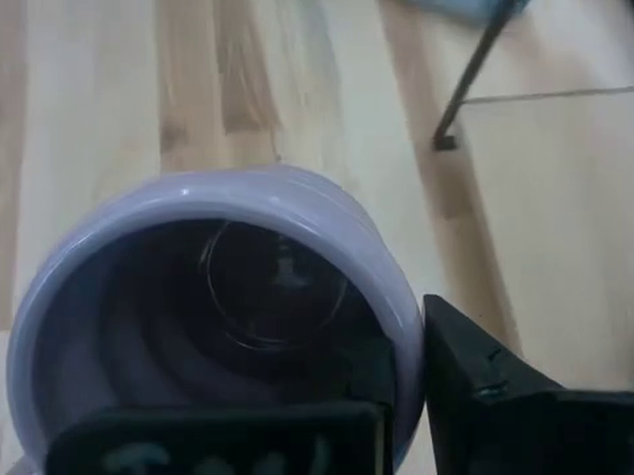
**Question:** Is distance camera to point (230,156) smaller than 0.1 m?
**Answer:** Nope.

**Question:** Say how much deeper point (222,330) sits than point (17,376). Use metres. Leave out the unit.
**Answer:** 0.049

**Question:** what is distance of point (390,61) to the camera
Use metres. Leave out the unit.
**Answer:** 0.331

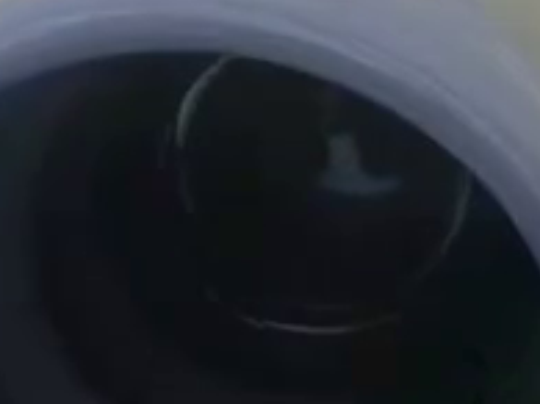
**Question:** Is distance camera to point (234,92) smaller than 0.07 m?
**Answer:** Nope.

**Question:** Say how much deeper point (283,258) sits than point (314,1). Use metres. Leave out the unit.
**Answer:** 0.065

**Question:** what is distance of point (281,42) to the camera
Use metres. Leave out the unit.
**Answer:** 0.081

